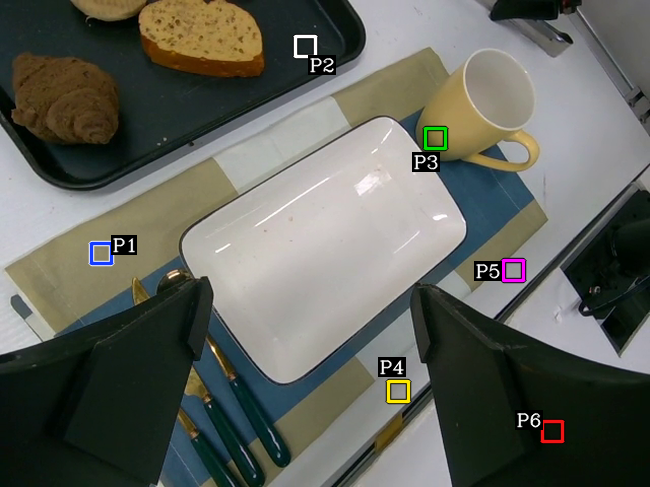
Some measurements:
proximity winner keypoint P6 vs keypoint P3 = keypoint P6
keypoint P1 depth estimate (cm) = 31.5
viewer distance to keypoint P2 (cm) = 41.9
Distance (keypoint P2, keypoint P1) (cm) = 28.7
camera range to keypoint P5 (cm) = 44.3
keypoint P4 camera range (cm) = 37.4
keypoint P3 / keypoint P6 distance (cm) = 37.6
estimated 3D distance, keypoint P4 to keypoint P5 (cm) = 19.1
